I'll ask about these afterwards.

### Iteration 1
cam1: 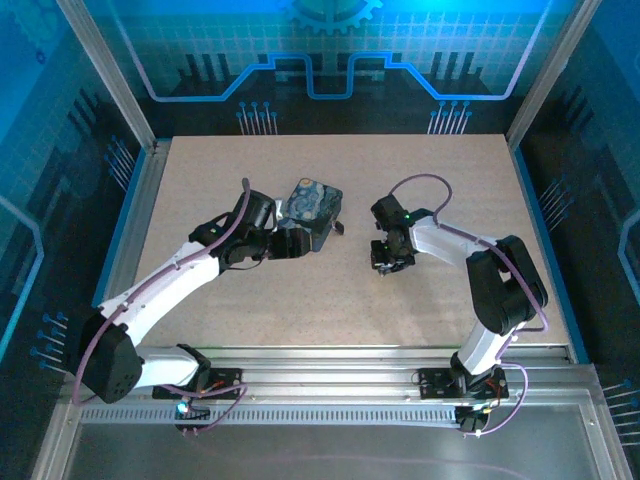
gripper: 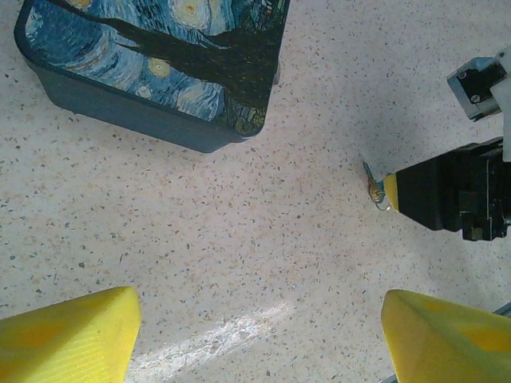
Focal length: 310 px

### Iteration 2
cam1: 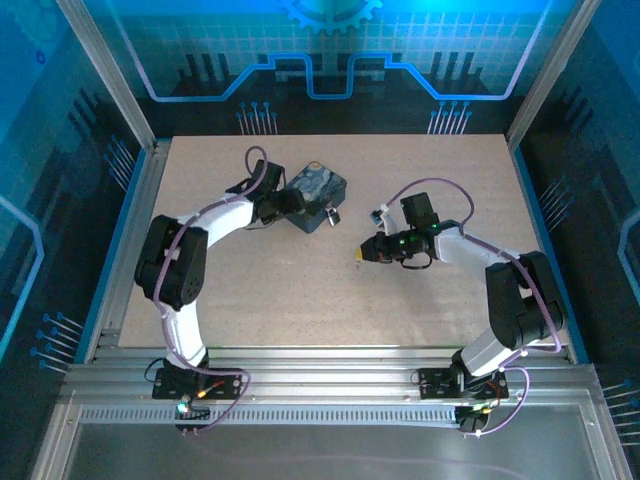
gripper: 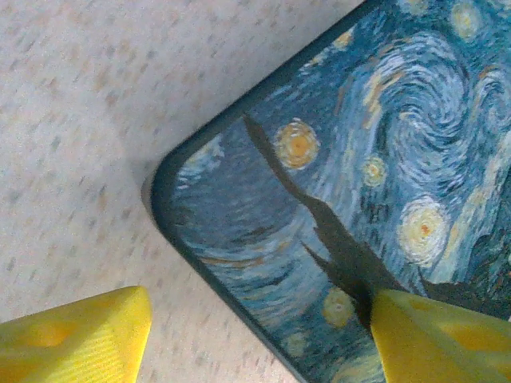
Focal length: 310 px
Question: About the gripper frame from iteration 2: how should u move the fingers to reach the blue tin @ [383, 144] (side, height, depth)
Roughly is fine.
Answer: Right: 4 cm, then up: 4 cm, then forward: 3 cm

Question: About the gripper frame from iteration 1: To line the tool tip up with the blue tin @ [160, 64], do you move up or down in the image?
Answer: Up

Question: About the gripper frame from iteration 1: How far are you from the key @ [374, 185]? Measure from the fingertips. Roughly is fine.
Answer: 27 cm

